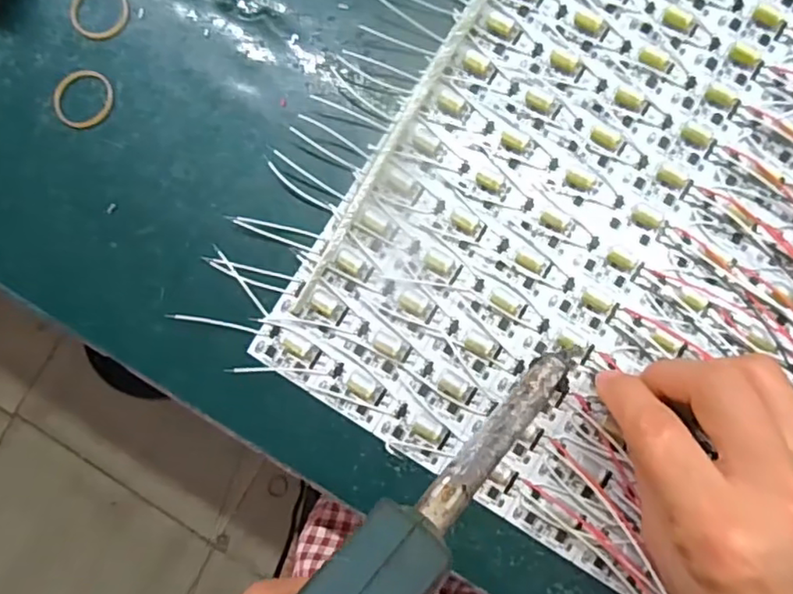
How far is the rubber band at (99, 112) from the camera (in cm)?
30.4
